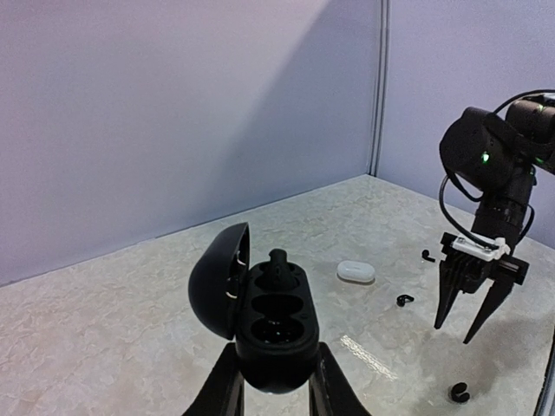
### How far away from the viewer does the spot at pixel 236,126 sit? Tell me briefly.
25.8 inches or so.

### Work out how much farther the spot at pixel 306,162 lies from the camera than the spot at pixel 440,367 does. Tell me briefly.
The spot at pixel 306,162 is farther by 20.8 inches.

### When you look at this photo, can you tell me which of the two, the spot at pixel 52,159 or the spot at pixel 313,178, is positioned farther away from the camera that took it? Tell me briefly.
The spot at pixel 313,178, by depth.

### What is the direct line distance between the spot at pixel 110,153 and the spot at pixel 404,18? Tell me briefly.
Around 37.5 inches, point to point.

